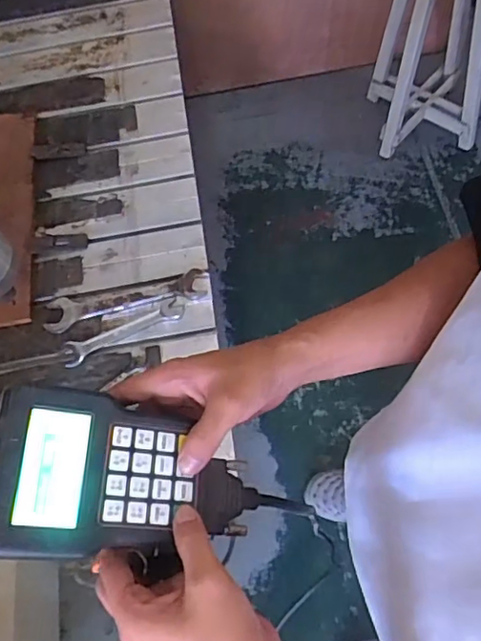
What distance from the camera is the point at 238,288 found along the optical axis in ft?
5.750

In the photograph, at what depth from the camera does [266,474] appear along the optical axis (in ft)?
4.943

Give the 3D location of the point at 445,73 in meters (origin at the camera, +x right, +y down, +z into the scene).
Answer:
(0.693, -0.838, 1.933)

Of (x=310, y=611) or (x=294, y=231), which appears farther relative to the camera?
(x=294, y=231)

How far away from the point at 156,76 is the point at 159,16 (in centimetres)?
18.9

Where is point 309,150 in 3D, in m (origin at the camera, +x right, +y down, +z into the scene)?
(0.236, -0.579, 1.956)

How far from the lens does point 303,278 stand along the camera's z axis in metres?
1.763

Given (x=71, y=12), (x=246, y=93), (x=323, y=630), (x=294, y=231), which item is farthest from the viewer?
(x=246, y=93)

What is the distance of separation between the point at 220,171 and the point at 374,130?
561 mm

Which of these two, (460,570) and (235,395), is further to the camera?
(235,395)

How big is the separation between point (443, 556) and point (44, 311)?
0.709 meters

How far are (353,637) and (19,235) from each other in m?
1.132

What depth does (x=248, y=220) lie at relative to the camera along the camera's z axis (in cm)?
185.0

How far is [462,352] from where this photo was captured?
1.255 ft

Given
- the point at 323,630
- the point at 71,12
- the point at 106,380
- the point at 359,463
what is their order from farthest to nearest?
the point at 323,630 → the point at 71,12 → the point at 106,380 → the point at 359,463

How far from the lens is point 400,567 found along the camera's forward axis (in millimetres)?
432

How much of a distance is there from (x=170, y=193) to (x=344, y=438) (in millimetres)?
854

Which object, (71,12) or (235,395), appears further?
(71,12)

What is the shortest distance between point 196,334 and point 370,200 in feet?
3.778

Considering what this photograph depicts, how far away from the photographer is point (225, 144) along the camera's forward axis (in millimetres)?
1970

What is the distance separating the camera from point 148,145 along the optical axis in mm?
1042

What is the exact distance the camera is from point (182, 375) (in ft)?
1.394

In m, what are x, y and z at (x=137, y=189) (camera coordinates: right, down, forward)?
(-0.179, -0.228, 1.002)
